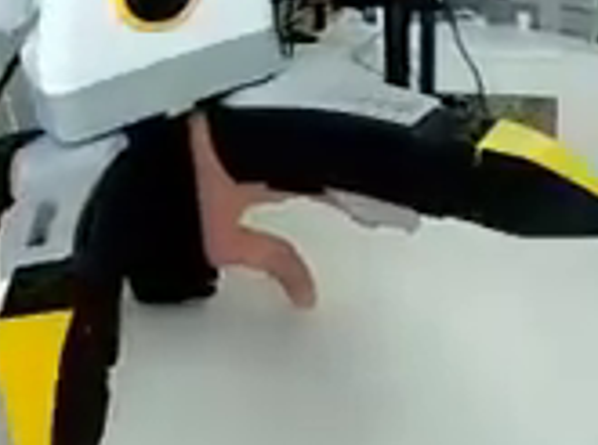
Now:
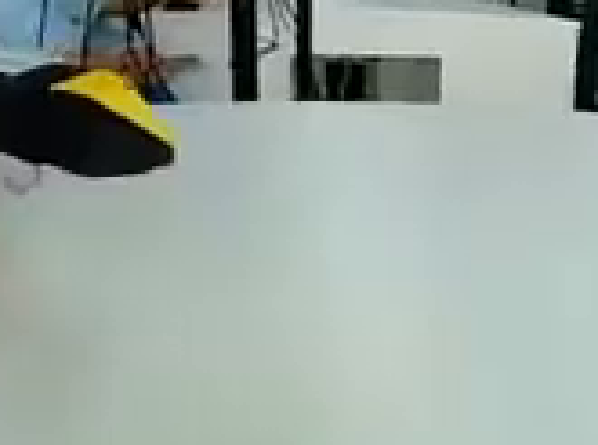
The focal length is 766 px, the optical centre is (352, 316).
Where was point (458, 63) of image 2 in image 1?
[572, 103]
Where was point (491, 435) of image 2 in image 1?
out of view
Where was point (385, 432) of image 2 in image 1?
out of view
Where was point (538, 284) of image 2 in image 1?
out of view
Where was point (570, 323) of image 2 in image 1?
out of view
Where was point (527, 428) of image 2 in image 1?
out of view
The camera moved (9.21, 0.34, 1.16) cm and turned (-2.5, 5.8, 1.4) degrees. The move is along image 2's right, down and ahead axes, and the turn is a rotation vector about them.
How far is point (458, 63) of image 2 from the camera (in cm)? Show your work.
In image 1: (572, 103)
Lens distortion: too large to triangulate
Depth by eye ≈ 196.0 cm
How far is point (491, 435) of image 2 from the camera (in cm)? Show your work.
In image 1: out of view, so can't triangulate
Depth by eye ≈ 21.5 cm
